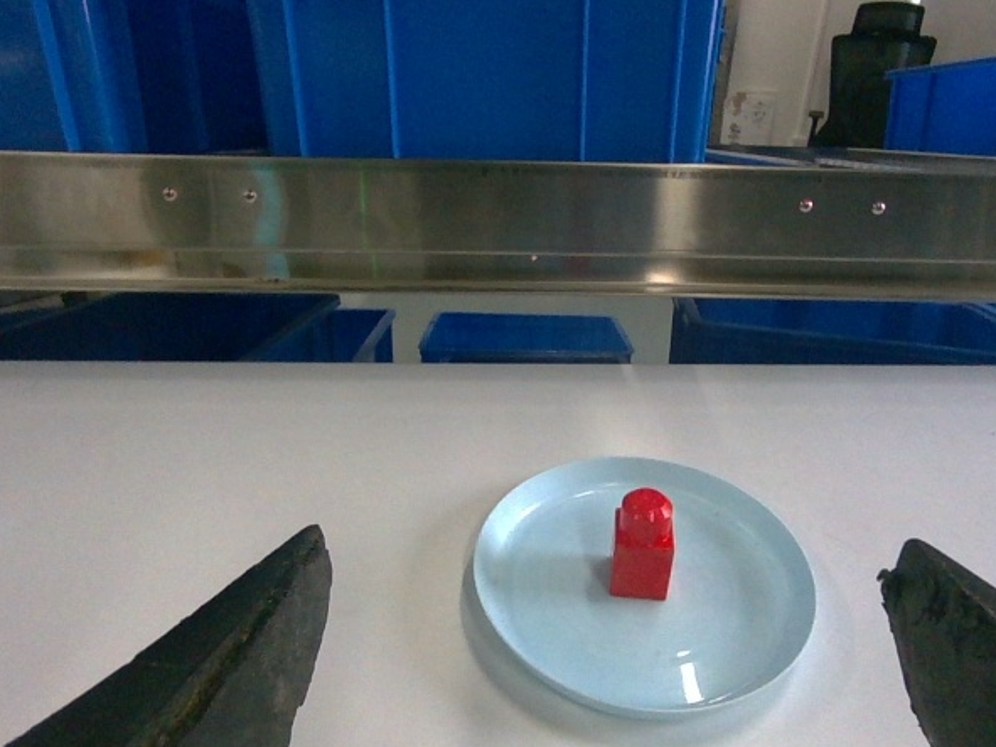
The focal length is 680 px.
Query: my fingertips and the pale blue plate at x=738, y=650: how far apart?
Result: 26.9 centimetres
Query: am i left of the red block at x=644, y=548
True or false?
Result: true
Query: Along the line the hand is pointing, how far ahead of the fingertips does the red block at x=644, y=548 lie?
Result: 18.6 centimetres
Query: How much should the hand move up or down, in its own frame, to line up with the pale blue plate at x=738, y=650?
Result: down by 20.5 centimetres
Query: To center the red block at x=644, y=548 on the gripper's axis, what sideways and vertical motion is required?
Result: right by 3.7 centimetres, down by 16.9 centimetres
